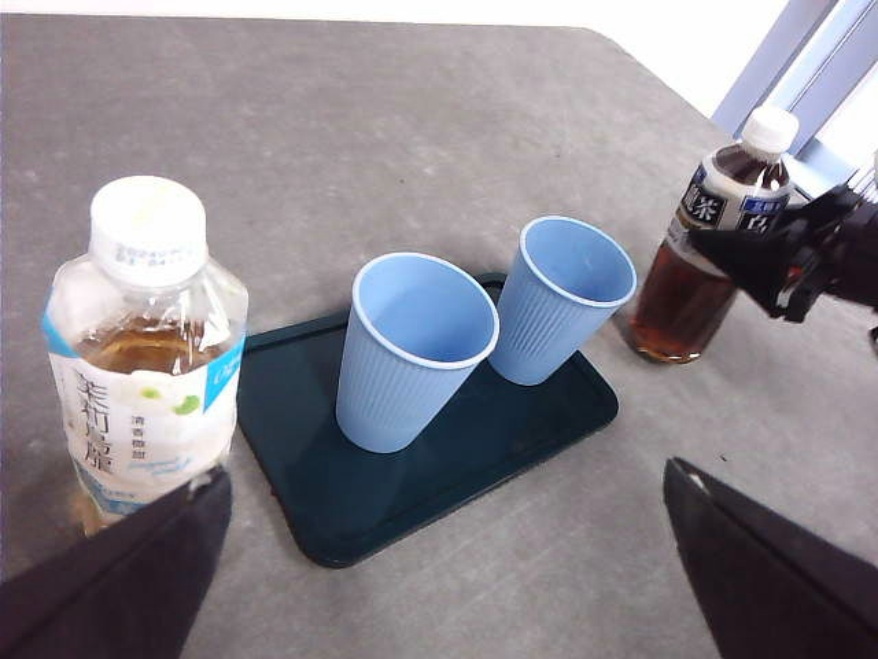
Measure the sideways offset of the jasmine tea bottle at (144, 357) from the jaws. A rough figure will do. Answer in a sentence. To be in line with the jasmine tea bottle at (144, 357), the fingertips should slide 10 cm left.
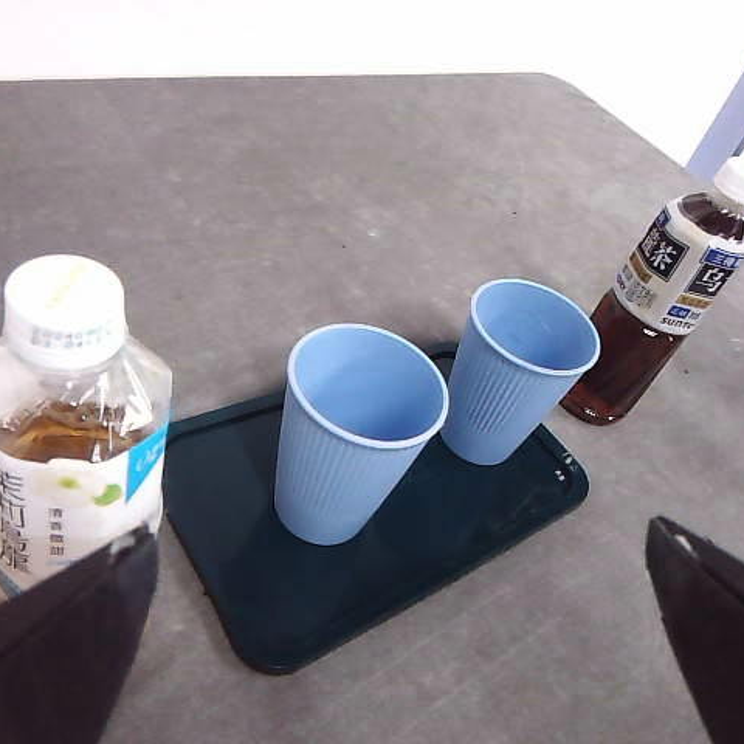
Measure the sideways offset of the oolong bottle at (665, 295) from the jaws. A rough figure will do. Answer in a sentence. To be in line with the oolong bottle at (665, 295), the fingertips should slide 17 cm right.
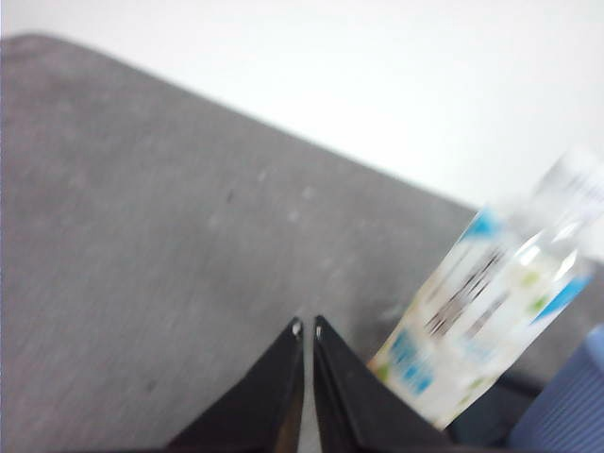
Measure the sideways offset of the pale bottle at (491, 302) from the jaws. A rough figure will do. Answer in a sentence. To be in line with the pale bottle at (491, 302), the fingertips should slide 9 cm right.
